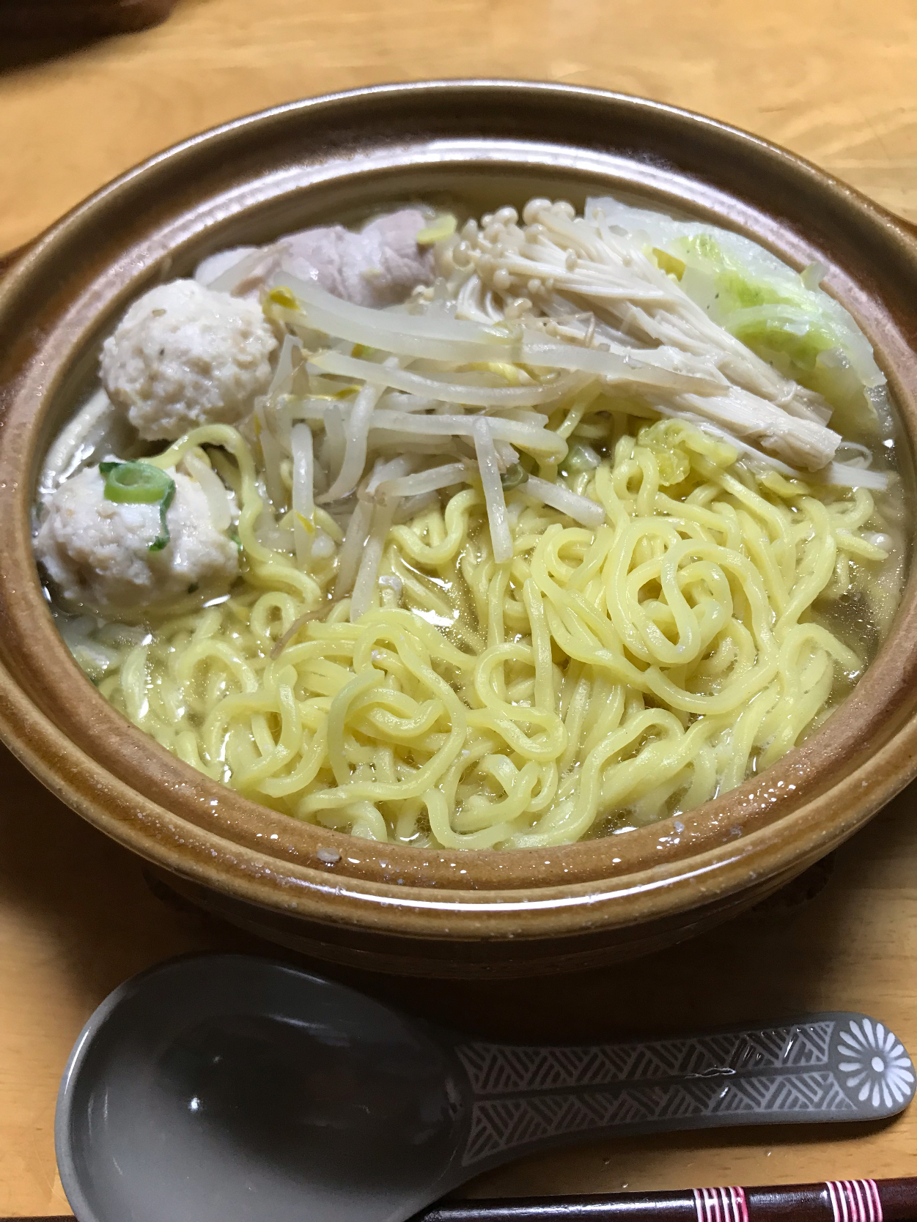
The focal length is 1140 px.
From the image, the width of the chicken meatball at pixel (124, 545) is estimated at 4 cm.
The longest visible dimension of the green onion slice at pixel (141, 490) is 2 cm.
